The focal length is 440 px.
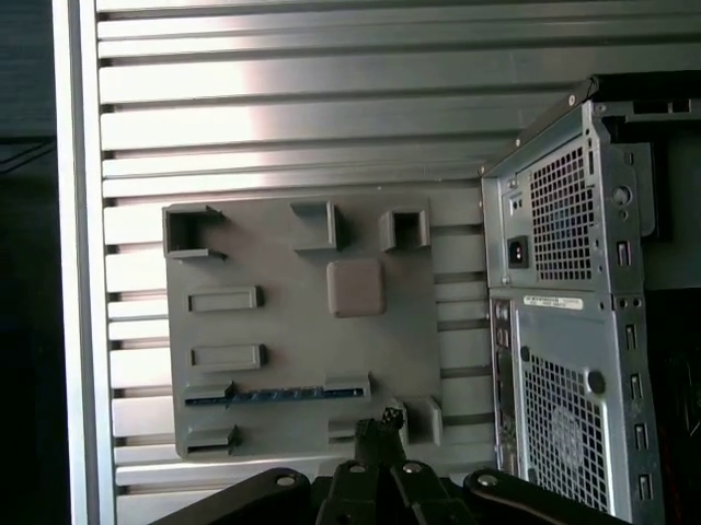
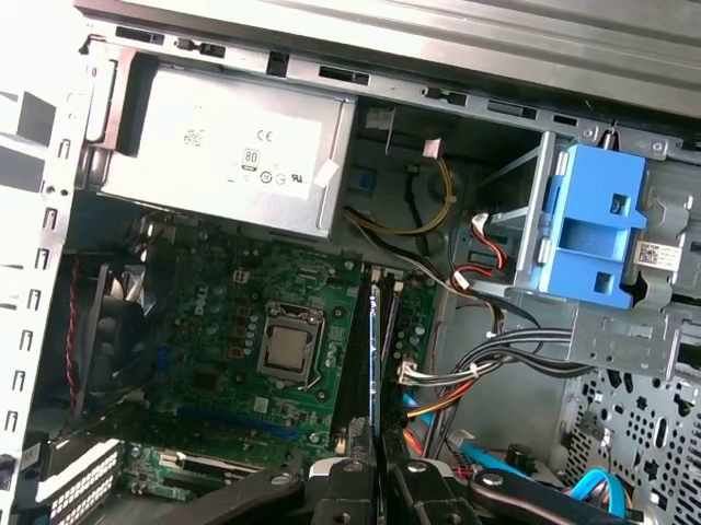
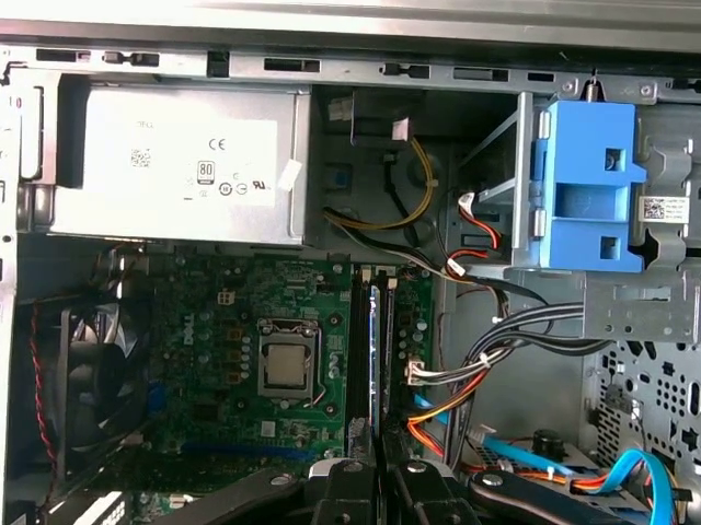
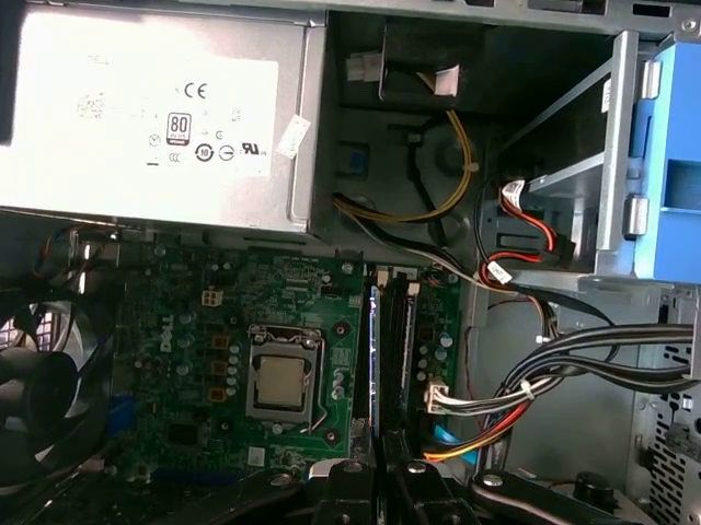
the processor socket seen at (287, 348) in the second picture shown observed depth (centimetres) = 37.9
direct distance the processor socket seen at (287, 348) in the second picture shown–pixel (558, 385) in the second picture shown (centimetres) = 25.6
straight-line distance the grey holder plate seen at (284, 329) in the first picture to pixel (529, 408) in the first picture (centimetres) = 19.0
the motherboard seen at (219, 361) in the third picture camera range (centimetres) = 36.3
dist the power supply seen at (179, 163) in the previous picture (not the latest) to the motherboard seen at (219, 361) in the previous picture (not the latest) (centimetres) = 19.6
